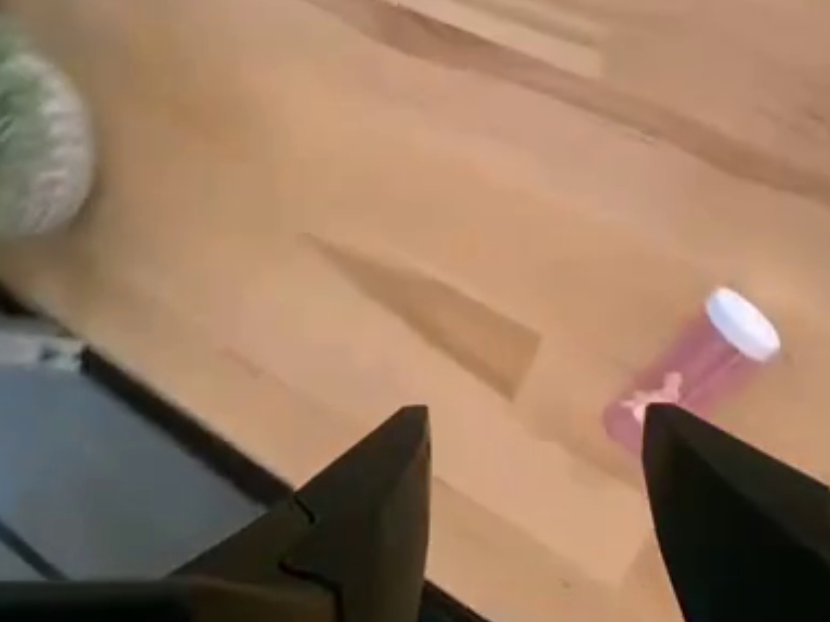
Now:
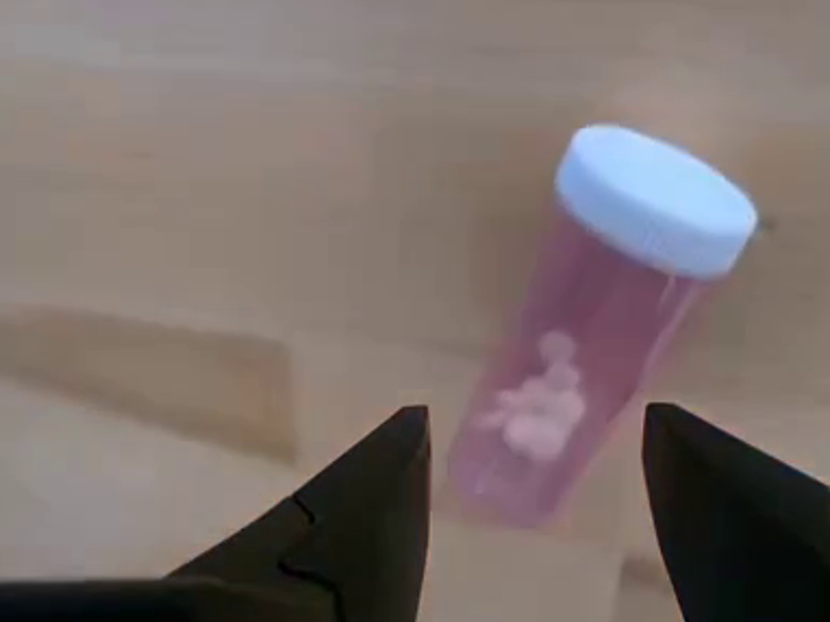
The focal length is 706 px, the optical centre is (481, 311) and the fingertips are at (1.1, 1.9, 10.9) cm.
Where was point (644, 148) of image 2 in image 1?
[743, 302]
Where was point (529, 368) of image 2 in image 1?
[655, 384]
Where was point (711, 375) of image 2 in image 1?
[741, 415]
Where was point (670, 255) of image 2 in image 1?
[745, 350]
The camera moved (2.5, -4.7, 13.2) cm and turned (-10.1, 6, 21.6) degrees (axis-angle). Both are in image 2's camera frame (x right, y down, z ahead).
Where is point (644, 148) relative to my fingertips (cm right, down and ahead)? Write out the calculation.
Same point in image 1: (743, 302)
Lens distortion: small
Without the rotation = (743, 302) rotated by (10.1, -6, -21.6) degrees = (625, 98)
Disparity in y = 98 - 148 = -50 px
Pixels from centre = 98 - 311 = -213 px
Depth = (focal length · move down - pixels from centre · move ahead) / disparity = (706 · (-4.7) - (-213) · 13.2) / (-50) = (-3318.2 - (-2811.6)) / (-50) = -506.6 / (-50) = 10.1 cm
Right of the camera = (x - centre x) · depth / focal length = (644 - 481) · 10.1 / 706 = 2.3 cm
Down from the camera = (y - centre y) · depth / focal length = (148 - 311) · 10.1 / 706 = -2.3 cm
From the fingertips = (right, down, depth) - fingertips = (2.3, -2.3, 10.1) - (1.1, 1.9, 10.9) = (1.2, -4.2, -0.8) cm
Between the fingers? no
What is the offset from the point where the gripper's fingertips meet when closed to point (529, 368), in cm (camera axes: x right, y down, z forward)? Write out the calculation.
Same point in image 1: (655, 384)
Lens distortion: small
Without the rotation = (655, 384) rotated by (10.1, -6, -21.6) degrees = (572, 207)
Disparity in y = 207 - 368 = -161 px
Pixels from centre = 207 - 311 = -104 px
Depth = (focal length · move down - pixels from centre · move ahead) / disparity = (706 · (-4.7) - (-104) · 13.2) / (-161) = (-3318.2 - (-1372.8)) / (-161) = -1945.4 / (-161) = 12.1 cm
Right of the camera = (x - centre x) · depth / focal length = (529 - 481) · 12.1 / 706 = 0.8 cm
Down from the camera = (y - centre y) · depth / focal length = (368 - 311) · 12.1 / 706 = 1.0 cm
From the fingertips = (right, down, depth) - fingertips = (0.8, 1.0, 12.1) - (1.1, 1.9, 10.9) = (-0.3, -0.9, 1.2) cm
Between the fingers? maybe
